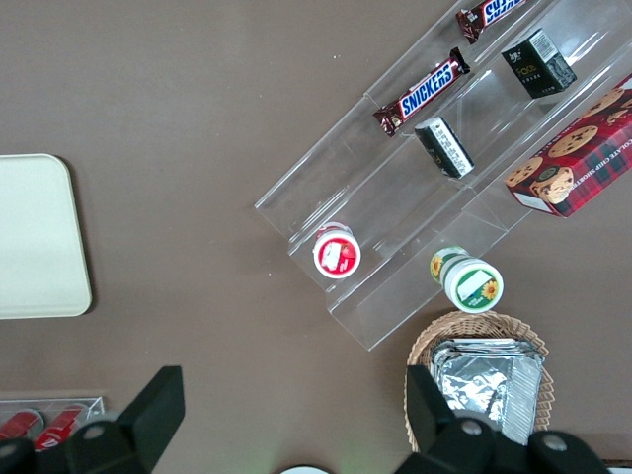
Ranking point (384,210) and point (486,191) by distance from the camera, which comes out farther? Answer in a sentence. Out of point (384,210) and point (486,191), the one further from the camera is point (384,210).
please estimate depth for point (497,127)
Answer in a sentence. Point (497,127) sits 561 mm from the camera.
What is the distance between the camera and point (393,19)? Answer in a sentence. The depth of point (393,19) is 532 mm.
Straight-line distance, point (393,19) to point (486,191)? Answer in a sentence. As the crow flies, point (393,19) to point (486,191) is 266 mm.
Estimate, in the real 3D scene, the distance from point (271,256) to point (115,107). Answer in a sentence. distance from point (271,256) to point (115,107) is roughly 304 mm
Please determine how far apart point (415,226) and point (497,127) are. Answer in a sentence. Taking depth into account, point (415,226) and point (497,127) are 180 mm apart.
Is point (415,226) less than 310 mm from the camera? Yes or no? no
